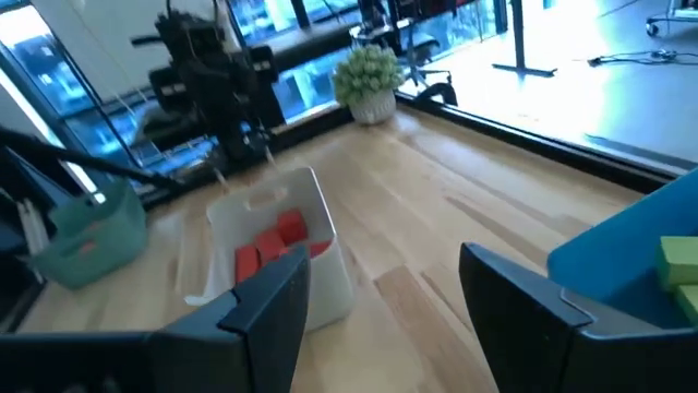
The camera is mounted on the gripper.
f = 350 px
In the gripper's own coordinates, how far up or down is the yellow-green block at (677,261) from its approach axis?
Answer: Down 70 mm
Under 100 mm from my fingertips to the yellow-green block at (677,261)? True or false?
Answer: False
